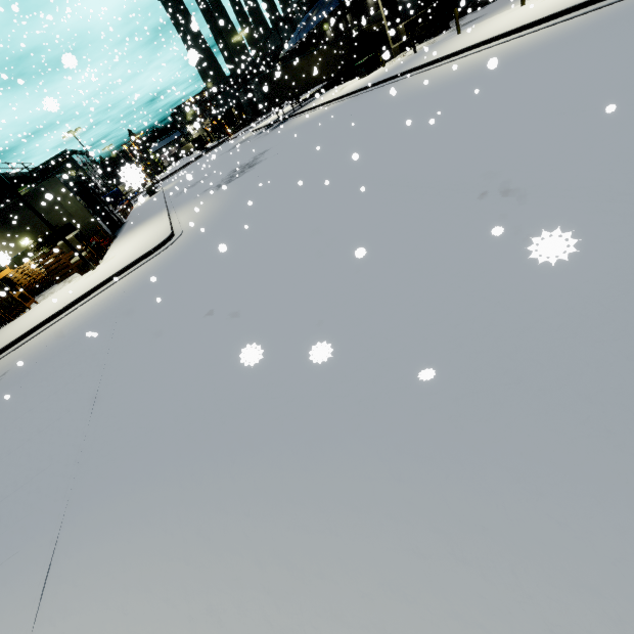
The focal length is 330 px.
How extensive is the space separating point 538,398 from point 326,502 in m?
1.87

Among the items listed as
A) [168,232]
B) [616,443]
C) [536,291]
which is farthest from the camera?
[168,232]

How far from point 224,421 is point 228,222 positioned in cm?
959

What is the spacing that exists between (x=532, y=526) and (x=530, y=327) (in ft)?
5.57

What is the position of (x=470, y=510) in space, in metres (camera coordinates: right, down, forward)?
(1.04, 1.31, 2.20)

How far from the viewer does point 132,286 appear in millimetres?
11578

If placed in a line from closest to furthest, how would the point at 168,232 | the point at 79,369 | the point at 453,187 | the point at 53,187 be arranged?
the point at 453,187 < the point at 79,369 < the point at 168,232 < the point at 53,187

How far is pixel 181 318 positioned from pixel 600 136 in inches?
315

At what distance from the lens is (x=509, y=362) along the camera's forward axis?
9.40 ft

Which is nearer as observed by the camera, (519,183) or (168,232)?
(519,183)

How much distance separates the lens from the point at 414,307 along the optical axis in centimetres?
395

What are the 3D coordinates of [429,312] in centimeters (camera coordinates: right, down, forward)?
(130, -5, 377)

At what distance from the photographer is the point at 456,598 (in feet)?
6.29

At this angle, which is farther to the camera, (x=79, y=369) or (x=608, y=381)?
(x=79, y=369)

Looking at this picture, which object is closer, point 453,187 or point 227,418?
point 227,418

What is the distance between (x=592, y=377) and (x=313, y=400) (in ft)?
8.03

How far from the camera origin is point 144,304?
931 centimetres

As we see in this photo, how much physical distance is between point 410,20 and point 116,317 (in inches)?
1283

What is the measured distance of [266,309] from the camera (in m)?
5.67

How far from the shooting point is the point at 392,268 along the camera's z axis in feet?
15.8

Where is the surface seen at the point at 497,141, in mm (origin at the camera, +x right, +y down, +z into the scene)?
(3517, -3414, 6419)

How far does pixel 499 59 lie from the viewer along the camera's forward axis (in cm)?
1127

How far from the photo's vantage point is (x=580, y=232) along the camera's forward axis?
3.62 meters
